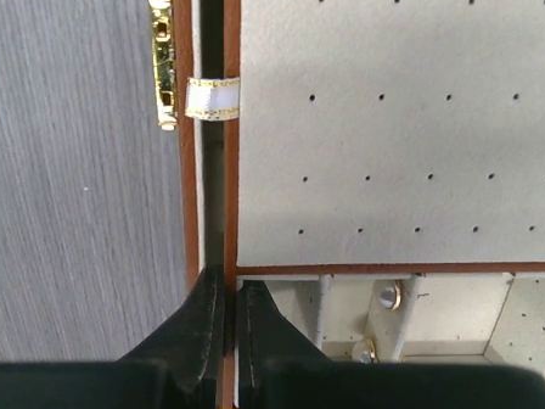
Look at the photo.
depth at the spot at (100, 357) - 0.25 meters
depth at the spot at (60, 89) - 0.18 meters
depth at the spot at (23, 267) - 0.22 meters
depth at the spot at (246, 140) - 0.10 meters
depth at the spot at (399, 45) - 0.10 meters
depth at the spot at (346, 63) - 0.10 meters
